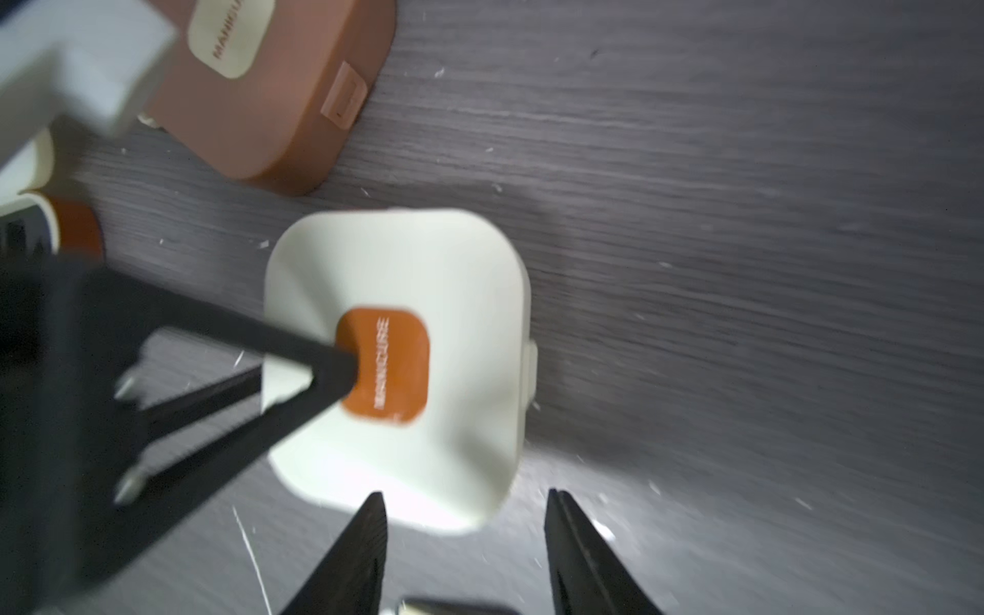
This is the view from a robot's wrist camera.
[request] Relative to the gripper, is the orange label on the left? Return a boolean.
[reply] true
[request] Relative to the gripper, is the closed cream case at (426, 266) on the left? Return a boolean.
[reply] true
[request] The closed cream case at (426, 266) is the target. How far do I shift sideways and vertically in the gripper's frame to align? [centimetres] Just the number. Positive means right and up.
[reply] -2, 5
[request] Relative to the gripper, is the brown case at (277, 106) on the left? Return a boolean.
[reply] true
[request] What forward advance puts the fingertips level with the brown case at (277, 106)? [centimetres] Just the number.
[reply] 9
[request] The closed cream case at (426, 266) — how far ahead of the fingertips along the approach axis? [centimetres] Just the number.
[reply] 5
